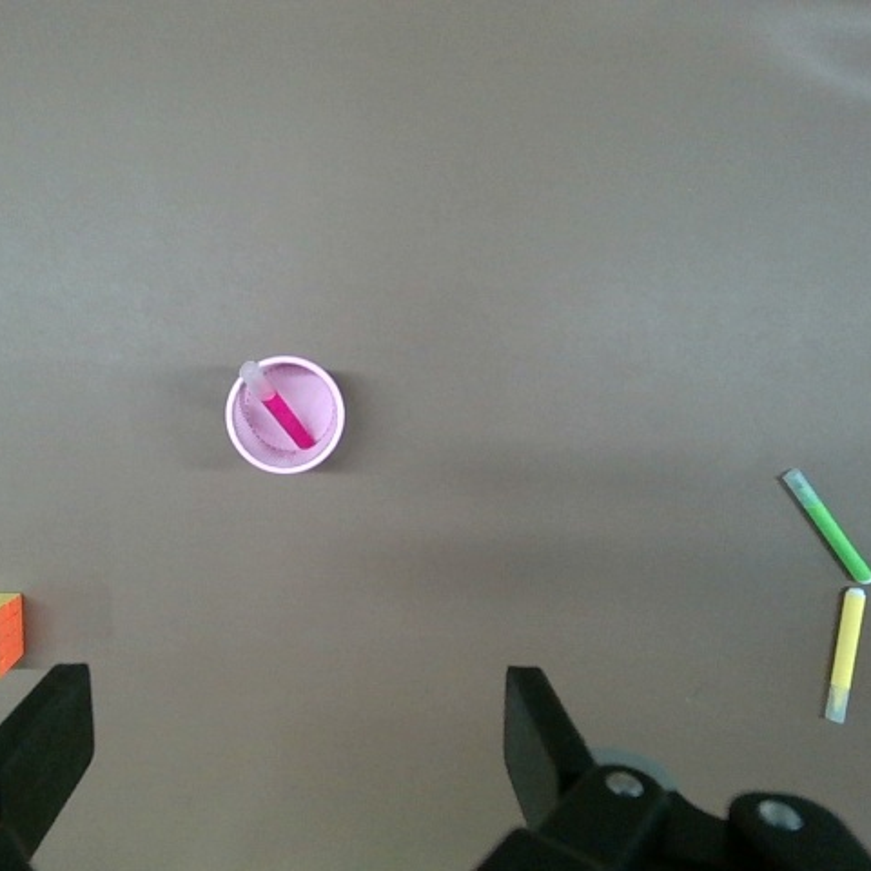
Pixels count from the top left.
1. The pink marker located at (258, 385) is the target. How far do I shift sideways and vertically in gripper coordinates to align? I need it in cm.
5.5 centimeters to the left and 7.3 centimeters up.
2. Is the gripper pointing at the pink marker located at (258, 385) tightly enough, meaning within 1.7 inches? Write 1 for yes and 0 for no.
0
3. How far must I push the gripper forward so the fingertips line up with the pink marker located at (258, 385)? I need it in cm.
38.2 centimeters.
